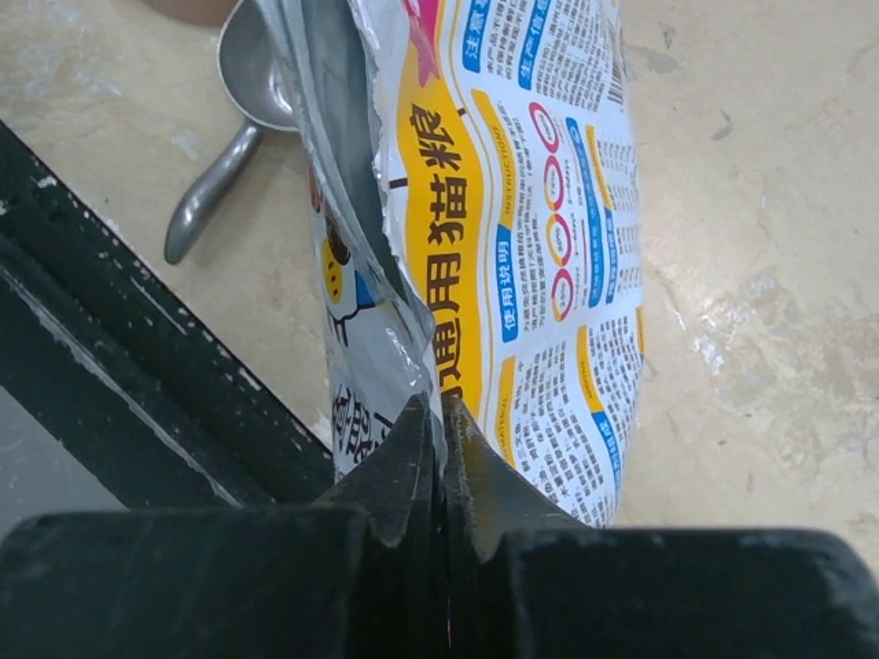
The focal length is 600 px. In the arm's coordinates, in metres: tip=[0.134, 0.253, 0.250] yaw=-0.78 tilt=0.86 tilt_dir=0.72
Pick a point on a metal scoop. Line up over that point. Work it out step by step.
Metal scoop: at (250, 74)
Going straight down, the gripper lands at: (408, 394)
Offset right in the image ≈ -0.097 m
Offset up in the image ≈ 0.191 m
Image right, in the arm's axes = (cos(yaw), sin(yaw)) = (cos(-0.78), sin(-0.78)) = (0.711, -0.703)
Image up, in the arm's axes = (-sin(yaw), cos(yaw)) = (0.703, 0.711)
Move = offset right × image right + offset up × image up = -0.097 × (0.711, -0.703) + 0.191 × (0.703, 0.711) = (0.065, 0.204) m
New position = tip + move = (0.134, 0.253) + (0.065, 0.204) = (0.199, 0.457) m
Length of the move = √(0.065² + 0.204²) = 0.214 m
Lined up before moving (within 0.02 m)? 0.214 ≥ 0.02, so no
